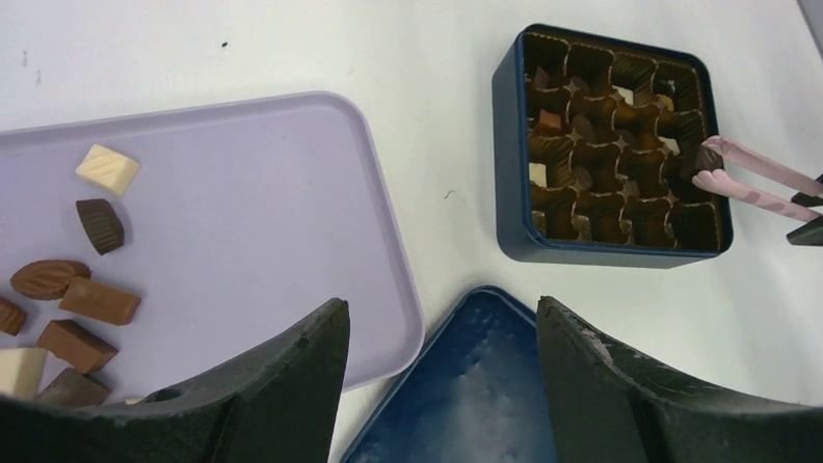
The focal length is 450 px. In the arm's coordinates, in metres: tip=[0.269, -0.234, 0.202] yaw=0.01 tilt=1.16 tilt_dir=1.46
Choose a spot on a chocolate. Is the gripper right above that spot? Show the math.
Chocolate: at (41, 280)
Where the gripper would land: (376, 342)
Error right in the image ≈ -0.202 m
Error up in the image ≈ 0.032 m
Image right, in the arm's axes = (cos(yaw), sin(yaw)) = (cos(0.01), sin(0.01)) = (1.000, 0.010)
Image up, in the arm's axes = (-sin(yaw), cos(yaw)) = (-0.010, 1.000)
Move = error right · image right + error up · image up = -0.202 · (1.000, 0.010) + 0.032 · (-0.010, 1.000) = (-0.202, 0.030) m
Target = tip + move = (0.269, -0.234) + (-0.202, 0.030) = (0.067, -0.204) m
Length of the move = √((-0.202)² + 0.030²) = 0.204 m
Lined up (within 0.02 m)? 0.204 ≥ 0.02, so no
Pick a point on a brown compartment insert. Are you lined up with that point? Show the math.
Brown compartment insert: at (619, 150)
Where the gripper would land: (376, 342)
Error right in the image ≈ 0.184 m
Error up in the image ≈ 0.150 m
Image right, in the arm's axes = (cos(yaw), sin(yaw)) = (cos(0.01), sin(0.01)) = (1.000, 0.010)
Image up, in the arm's axes = (-sin(yaw), cos(yaw)) = (-0.010, 1.000)
Move = error right · image right + error up · image up = 0.184 · (1.000, 0.010) + 0.150 · (-0.010, 1.000) = (0.182, 0.152) m
Target = tip + move = (0.269, -0.234) + (0.182, 0.152) = (0.451, -0.082) m
Length of the move = √(0.182² + 0.152²) = 0.237 m
Lined up (within 0.02 m)? 0.237 ≥ 0.02, so no
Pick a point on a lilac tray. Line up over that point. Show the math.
Lilac tray: at (255, 210)
Where the gripper would land: (376, 342)
Error right in the image ≈ -0.091 m
Error up in the image ≈ 0.092 m
Image right, in the arm's axes = (cos(yaw), sin(yaw)) = (cos(0.01), sin(0.01)) = (1.000, 0.010)
Image up, in the arm's axes = (-sin(yaw), cos(yaw)) = (-0.010, 1.000)
Move = error right · image right + error up · image up = -0.091 · (1.000, 0.010) + 0.092 · (-0.010, 1.000) = (-0.092, 0.091) m
Target = tip + move = (0.269, -0.234) + (-0.092, 0.091) = (0.177, -0.143) m
Length of the move = √((-0.092)² + 0.091²) = 0.129 m
Lined up already (within 0.02 m)? 0.129 ≥ 0.02, so no
